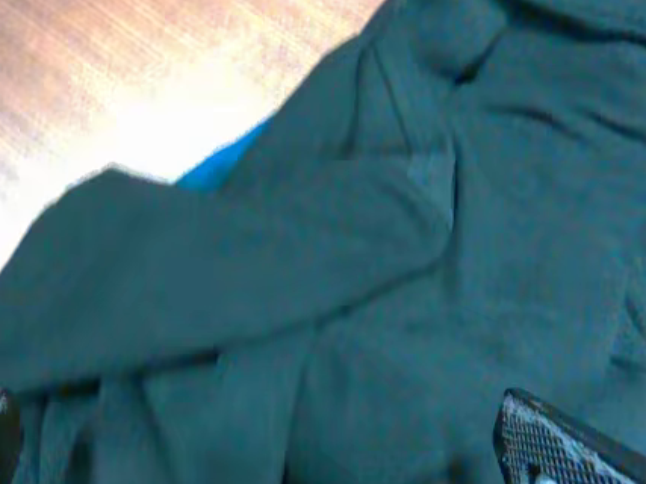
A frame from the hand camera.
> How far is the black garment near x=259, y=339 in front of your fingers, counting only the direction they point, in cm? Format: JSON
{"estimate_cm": 5.7}
